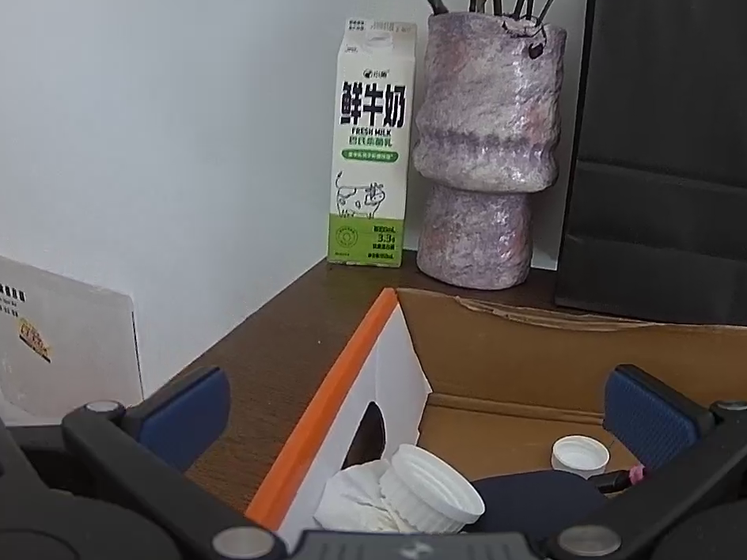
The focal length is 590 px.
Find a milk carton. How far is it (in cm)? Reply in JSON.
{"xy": [377, 51], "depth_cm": 53.0}
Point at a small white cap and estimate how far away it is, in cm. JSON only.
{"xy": [583, 457], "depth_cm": 28.3}
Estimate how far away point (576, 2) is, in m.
0.54
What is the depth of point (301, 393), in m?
0.35
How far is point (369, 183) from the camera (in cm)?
55.4
